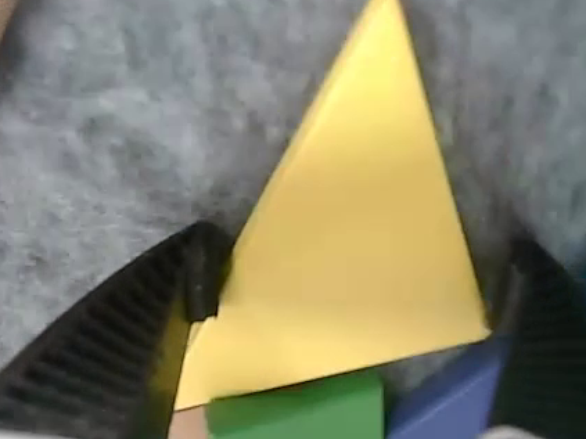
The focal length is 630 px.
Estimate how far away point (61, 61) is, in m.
0.101
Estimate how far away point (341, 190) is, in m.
0.104
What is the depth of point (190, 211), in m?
0.114
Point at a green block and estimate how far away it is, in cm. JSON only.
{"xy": [317, 428], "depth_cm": 12.8}
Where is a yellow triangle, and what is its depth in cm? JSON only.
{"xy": [351, 277], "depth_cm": 11.2}
